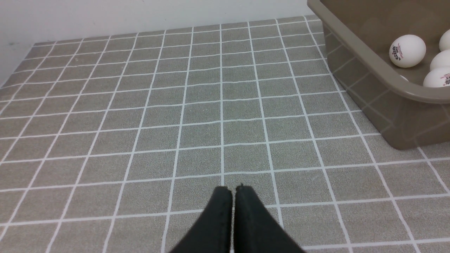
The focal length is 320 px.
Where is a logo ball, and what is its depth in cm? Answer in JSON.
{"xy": [407, 50], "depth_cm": 37.8}
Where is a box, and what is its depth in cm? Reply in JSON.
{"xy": [355, 49], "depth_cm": 27.9}
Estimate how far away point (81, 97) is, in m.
0.41
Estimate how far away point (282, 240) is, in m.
0.08
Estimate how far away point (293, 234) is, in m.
0.25
